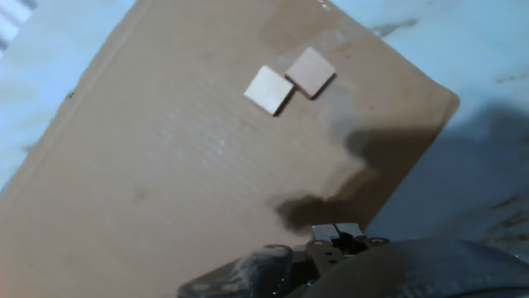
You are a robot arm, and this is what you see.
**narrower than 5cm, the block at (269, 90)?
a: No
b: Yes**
b

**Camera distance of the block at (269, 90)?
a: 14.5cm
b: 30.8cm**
b

